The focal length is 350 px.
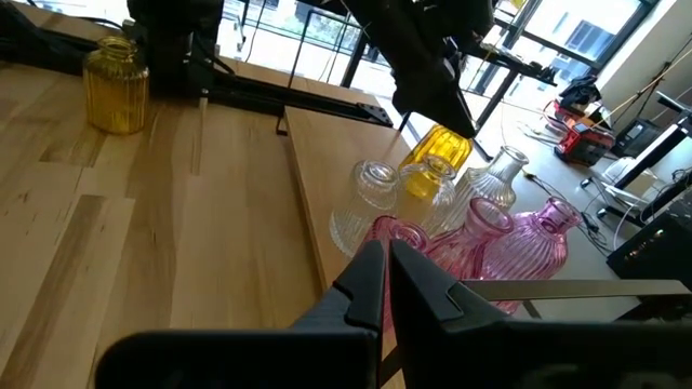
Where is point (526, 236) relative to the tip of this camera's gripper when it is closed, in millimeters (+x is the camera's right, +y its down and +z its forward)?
(132, 16, 178)

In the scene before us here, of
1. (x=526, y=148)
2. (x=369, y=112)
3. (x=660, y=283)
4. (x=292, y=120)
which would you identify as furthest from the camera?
(x=526, y=148)

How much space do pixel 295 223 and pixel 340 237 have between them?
0.278ft

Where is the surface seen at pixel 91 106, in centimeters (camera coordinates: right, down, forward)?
(-28.6, -9.7, 38.0)

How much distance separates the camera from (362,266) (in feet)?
0.274

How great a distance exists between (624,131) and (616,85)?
25.11 inches

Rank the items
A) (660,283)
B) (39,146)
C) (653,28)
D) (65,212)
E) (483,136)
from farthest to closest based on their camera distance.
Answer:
1. (653,28)
2. (483,136)
3. (39,146)
4. (65,212)
5. (660,283)

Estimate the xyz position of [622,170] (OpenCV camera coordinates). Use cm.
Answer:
(274.1, -24.6, 351.9)

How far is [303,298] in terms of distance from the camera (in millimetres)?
332

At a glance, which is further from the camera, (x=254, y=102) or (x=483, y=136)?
(x=483, y=136)

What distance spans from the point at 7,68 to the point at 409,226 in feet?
1.666

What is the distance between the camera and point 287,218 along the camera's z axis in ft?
1.325

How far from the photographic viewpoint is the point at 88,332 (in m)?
0.245

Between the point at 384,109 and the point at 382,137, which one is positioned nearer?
the point at 382,137

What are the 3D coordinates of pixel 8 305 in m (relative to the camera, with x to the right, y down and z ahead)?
(-0.238, 0.077, 0.240)

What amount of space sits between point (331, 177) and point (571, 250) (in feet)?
8.546

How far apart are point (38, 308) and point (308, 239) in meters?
0.229

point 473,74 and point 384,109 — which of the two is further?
point 473,74

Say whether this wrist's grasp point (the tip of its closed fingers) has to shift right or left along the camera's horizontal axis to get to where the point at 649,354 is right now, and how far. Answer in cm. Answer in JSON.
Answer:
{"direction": "right", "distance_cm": 1.9}

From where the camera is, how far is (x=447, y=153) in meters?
0.385

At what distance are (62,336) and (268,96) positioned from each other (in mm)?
431

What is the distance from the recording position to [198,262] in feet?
1.047

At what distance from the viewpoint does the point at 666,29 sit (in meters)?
4.162

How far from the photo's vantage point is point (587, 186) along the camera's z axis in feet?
11.446

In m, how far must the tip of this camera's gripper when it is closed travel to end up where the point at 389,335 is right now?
0.195

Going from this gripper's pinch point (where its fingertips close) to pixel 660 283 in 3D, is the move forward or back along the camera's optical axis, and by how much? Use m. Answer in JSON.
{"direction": "forward", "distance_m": 0.119}

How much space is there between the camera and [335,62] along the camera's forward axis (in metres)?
3.205
